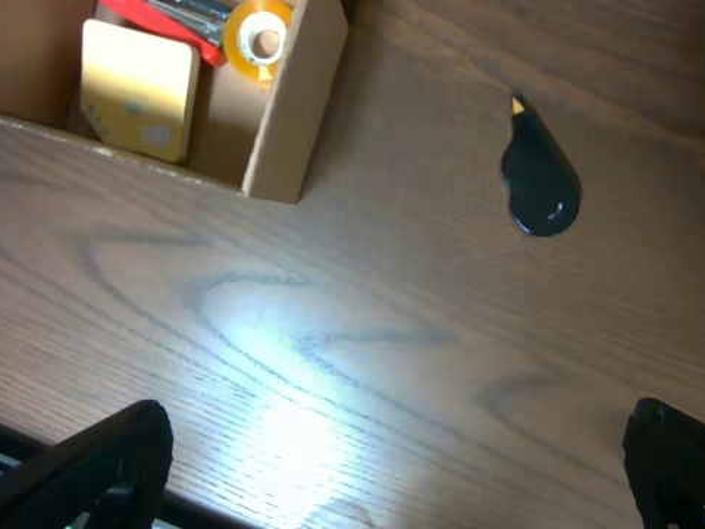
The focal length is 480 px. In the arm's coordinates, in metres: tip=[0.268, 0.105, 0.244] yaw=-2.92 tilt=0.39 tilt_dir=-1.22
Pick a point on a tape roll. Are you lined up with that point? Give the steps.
Tape roll: pixel (263, 31)
Going straight down, the gripper lands at: (410, 296)
Error right in the image: about -0.103 m
Error up in the image: about 0.184 m
Image right, in the arm's axes = (cos(yaw), sin(yaw)) = (cos(-2.92), sin(-2.92)) = (-0.976, -0.220)
Image up, in the arm's axes = (-sin(yaw), cos(yaw)) = (0.220, -0.976)
Move = error right * image right + error up * image up = -0.103 * (-0.976, -0.220) + 0.184 * (0.220, -0.976) = (0.141, -0.157) m
Target = tip + move = (0.268, 0.105) + (0.141, -0.157) = (0.409, -0.052) m
Distance to move = sqrt(0.141^2 + (-0.157)^2) = 0.211 m
Lined up (within 0.02 m)? 0.211 >= 0.02, so no
